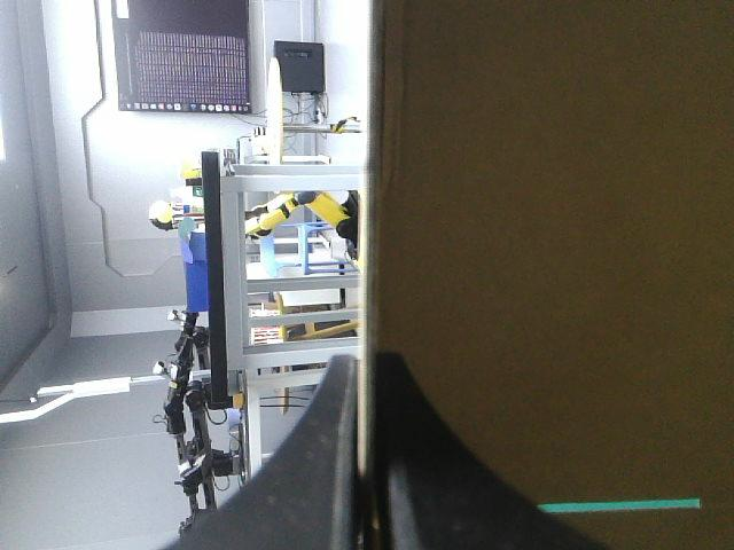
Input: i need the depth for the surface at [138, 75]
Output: 4.40 m
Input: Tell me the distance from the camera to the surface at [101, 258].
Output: 4.70 m
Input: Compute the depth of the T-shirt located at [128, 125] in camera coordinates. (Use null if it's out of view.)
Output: null
